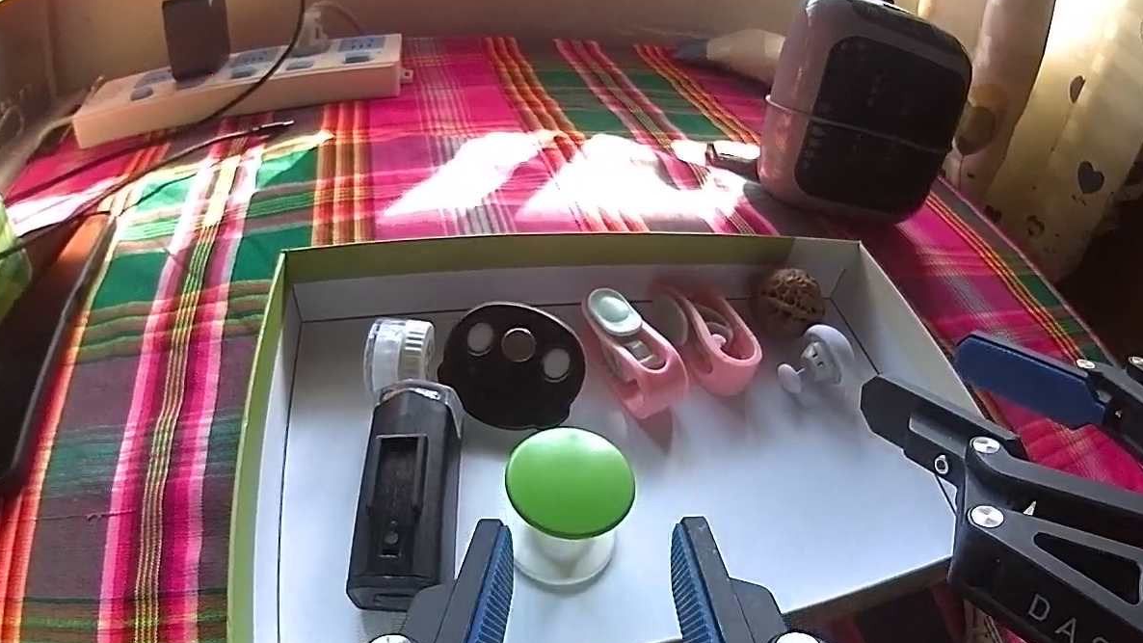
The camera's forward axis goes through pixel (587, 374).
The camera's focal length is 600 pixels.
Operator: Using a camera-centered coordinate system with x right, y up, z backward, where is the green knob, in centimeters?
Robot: (-0.6, -2.4, -15.1)
